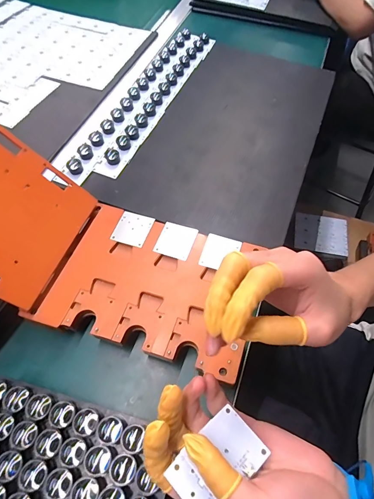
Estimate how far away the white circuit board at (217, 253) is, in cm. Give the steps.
Edge pixels: (205, 240), (240, 250)
Real span ≈ 4.5 cm
Span in pixels = √((240 − 205)² + (250 − 240)²) = 36 px
Focal length ≈ 320 px
Distance from the camera = focal length × real span ÷ span in pixels = 320 × 4.5 ÷ 36 = 40.0 cm
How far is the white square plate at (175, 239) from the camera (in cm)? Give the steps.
Edge pixels: (159, 235), (192, 246)
Real span ≈ 4.4 cm
Span in pixels = √((192 − 159)² + (246 − 235)²) = 35 px
Distance from the camera = focal length × real span ÷ span in pixels = 320 × 4.4 ÷ 35 = 40.2 cm
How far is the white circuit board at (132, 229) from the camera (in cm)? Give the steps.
Edge pixels: (139, 214), (124, 244)
Real span ≈ 4.3 cm
Span in pixels = √((139 − 124)² + (244 − 214)²) = 34 px
Distance from the camera = focal length × real span ÷ span in pixels = 320 × 4.3 ÷ 34 = 40.5 cm
